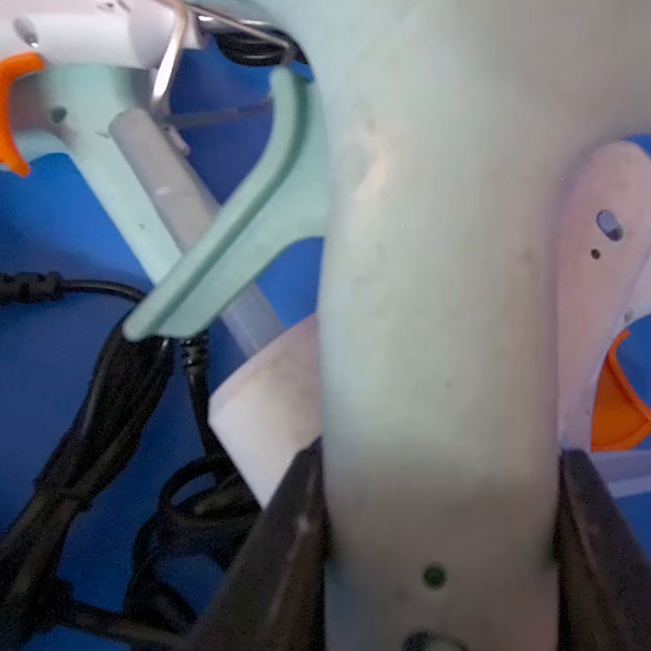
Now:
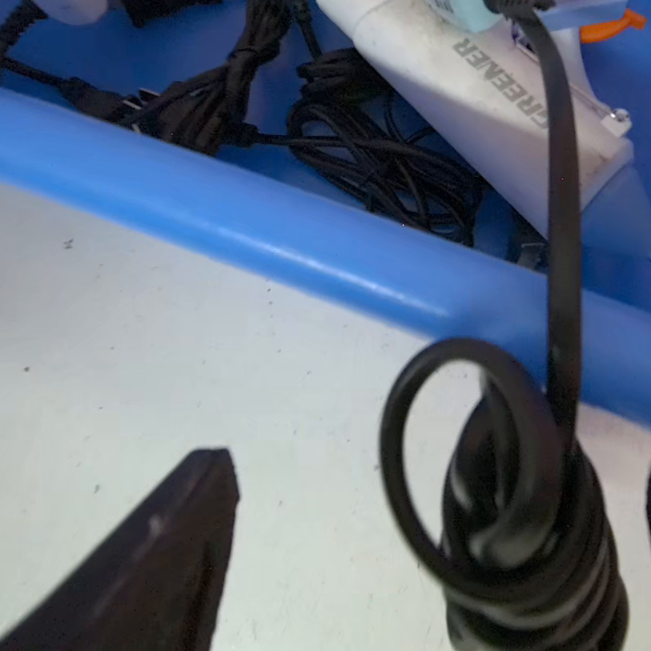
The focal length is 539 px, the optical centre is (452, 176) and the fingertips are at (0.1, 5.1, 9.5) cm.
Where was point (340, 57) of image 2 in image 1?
[234, 482]
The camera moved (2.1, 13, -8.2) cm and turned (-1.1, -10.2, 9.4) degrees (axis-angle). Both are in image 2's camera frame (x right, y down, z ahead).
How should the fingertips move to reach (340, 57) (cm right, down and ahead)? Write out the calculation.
Same point in image 1: (234, 482)
Lens distortion: small
With the camera's turn undone = (234, 482) rotated by (1.1, 10.2, -9.4) degrees = (388, 477)
Disparity in y = 477 - 57 = 420 px
Pixels from centre = 477 - 176 = 301 px
Depth = (focal length * move down - pixels from centre * move ahead) / disparity = (539 * 13 - 301 * (-8.2)) / 420 = (7007 - (-2468.2)) / 420 = 9475.2 / 420 = 22.6 cm
Right of the camera ~ -4.7 cm
Down from the camera ~ -4.6 cm
From the fingertips = (right, down, depth) - fingertips = (-4.7, -4.6, 22.6) - (0.1, 5.1, 9.5) = (-4.8, -9.7, 13.1) cm
Is that point where the fingertips would close? no
